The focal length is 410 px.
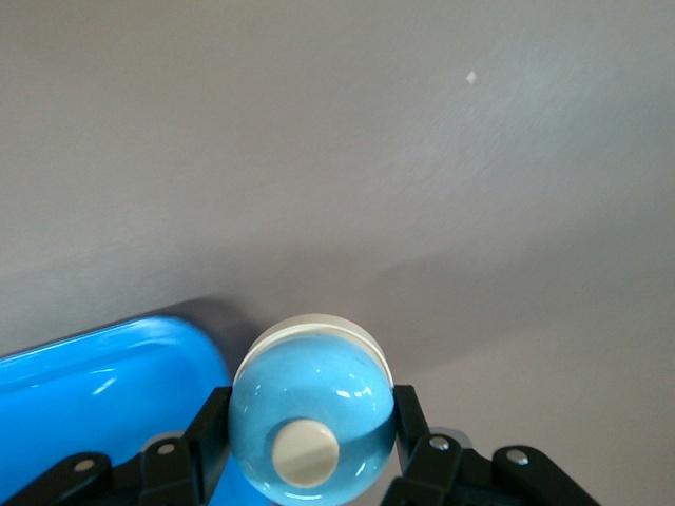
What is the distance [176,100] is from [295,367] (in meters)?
0.18

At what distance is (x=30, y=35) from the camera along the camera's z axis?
232mm

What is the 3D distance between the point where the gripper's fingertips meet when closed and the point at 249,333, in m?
0.09

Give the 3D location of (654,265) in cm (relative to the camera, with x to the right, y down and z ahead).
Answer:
(18.4, 0.6, 23.7)

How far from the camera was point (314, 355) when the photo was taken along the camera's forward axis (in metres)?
0.13

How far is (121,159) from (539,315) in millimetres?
263

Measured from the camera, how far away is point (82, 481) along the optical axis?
9.8 centimetres

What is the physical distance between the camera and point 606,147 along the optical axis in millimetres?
231

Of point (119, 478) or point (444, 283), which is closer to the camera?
point (119, 478)

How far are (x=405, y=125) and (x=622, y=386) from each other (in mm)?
203

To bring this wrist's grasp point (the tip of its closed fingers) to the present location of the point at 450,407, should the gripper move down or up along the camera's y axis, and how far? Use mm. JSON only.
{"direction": "down", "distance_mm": 33}

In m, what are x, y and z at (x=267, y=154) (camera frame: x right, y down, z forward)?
(-0.042, -0.058, 0.235)

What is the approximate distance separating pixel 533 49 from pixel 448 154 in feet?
0.24

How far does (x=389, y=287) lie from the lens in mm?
241

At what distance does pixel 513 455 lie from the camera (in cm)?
10.4

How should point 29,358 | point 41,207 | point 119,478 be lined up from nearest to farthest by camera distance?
point 119,478, point 29,358, point 41,207

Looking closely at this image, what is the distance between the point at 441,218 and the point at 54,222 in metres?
0.23

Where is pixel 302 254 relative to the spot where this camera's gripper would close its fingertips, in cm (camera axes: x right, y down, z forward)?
(-1.1, -6.0, 7.7)

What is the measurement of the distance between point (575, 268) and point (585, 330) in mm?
38

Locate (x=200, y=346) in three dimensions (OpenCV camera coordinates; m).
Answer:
(-0.073, 0.048, 0.212)

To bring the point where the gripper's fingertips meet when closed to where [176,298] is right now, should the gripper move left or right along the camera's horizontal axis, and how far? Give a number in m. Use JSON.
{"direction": "left", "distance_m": 0.087}

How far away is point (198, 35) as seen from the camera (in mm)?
230

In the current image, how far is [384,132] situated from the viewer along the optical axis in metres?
0.23

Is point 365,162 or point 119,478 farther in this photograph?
point 365,162

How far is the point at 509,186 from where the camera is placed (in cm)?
23.4

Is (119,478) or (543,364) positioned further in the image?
(543,364)

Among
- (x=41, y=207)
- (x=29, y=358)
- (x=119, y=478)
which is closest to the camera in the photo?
(x=119, y=478)
